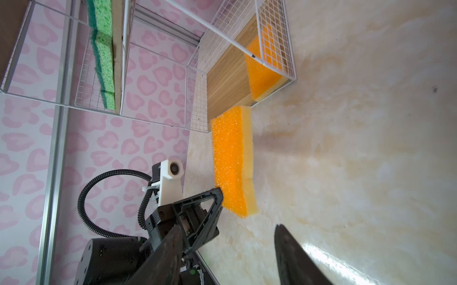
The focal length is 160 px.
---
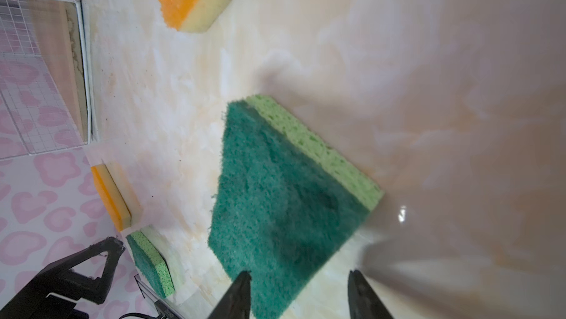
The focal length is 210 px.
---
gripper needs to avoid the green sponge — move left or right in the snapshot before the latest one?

right

